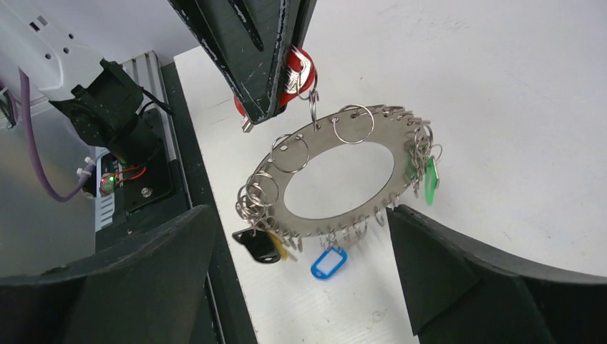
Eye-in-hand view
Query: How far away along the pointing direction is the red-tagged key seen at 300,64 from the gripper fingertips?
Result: 5.2 centimetres forward.
